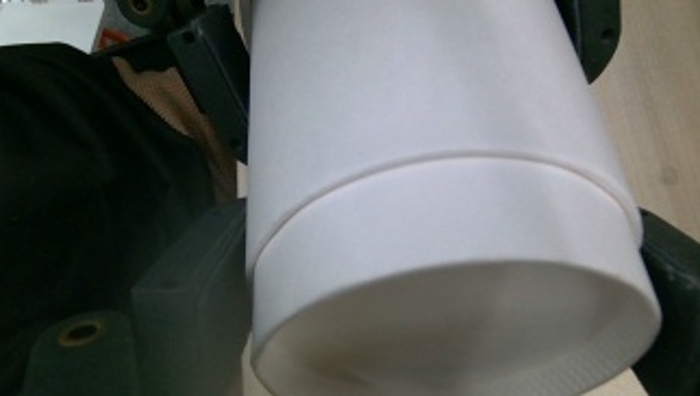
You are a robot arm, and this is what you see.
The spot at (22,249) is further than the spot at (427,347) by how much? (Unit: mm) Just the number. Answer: 146
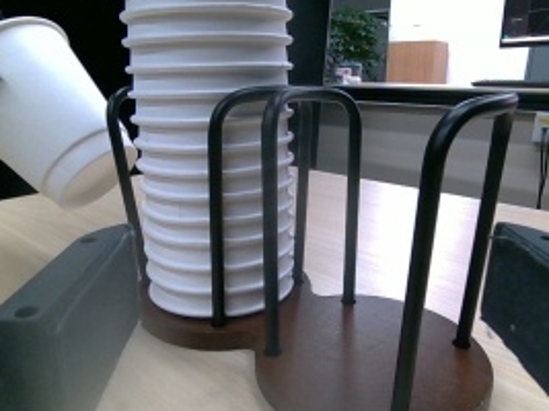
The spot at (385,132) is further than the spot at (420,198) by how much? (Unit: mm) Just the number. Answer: 1519
